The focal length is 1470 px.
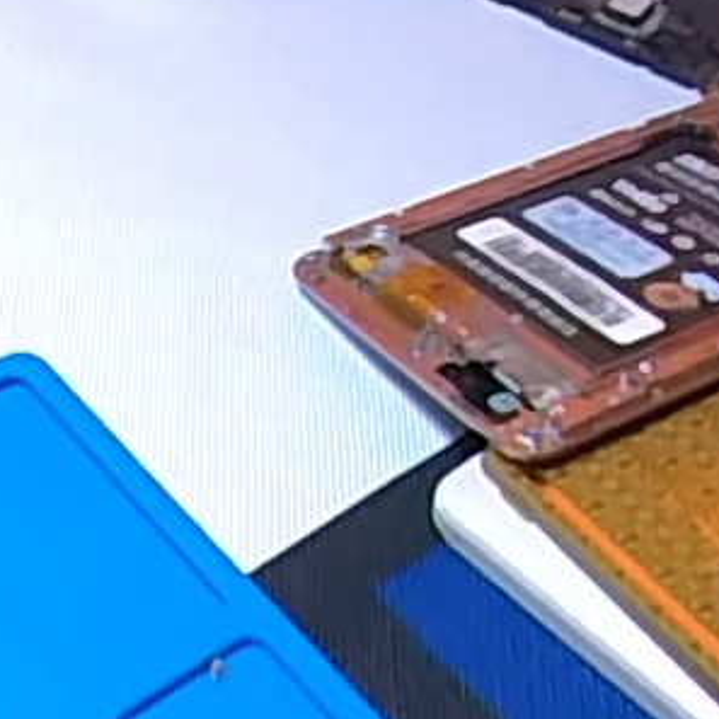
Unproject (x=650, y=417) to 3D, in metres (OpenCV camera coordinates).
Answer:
(0.046, 0.009, 0.235)

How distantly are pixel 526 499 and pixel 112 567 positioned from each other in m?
0.063

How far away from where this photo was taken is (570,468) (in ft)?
0.749

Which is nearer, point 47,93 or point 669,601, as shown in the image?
point 669,601

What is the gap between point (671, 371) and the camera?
23.9 cm

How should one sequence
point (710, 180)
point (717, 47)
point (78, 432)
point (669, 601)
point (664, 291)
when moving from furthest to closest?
point (717, 47), point (710, 180), point (664, 291), point (78, 432), point (669, 601)

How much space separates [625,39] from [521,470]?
14.9cm

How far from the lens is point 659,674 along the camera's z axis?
0.208 m

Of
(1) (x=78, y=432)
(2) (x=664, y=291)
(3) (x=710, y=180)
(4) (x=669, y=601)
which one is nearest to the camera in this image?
(4) (x=669, y=601)

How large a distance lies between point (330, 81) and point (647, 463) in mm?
160

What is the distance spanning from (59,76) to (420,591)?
0.174 metres

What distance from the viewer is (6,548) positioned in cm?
22.3

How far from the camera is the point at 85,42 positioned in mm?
339

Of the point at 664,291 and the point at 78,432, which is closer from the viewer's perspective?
the point at 78,432

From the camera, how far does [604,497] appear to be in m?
0.224

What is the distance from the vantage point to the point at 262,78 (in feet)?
1.157

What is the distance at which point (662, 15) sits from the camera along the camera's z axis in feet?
1.121

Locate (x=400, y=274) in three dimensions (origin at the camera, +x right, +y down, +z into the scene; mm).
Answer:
(7, -15, 263)

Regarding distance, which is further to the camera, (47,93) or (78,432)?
(47,93)

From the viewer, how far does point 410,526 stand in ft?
0.763

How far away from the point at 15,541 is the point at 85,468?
0.015m

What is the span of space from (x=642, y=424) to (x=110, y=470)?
0.084 m

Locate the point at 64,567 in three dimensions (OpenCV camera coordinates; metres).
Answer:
(-0.044, 0.031, 0.220)
